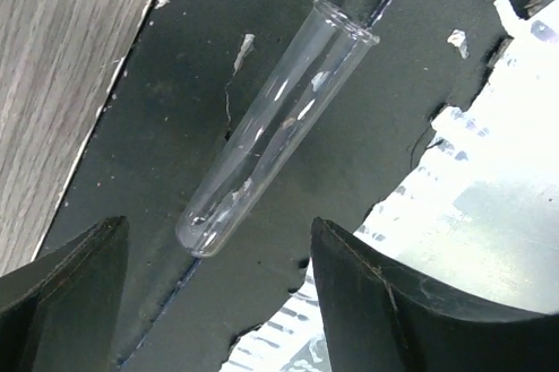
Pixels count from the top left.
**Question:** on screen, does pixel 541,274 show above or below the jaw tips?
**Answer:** below

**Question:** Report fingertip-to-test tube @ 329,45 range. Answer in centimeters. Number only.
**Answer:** 6.9

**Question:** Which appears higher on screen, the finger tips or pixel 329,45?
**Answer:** pixel 329,45

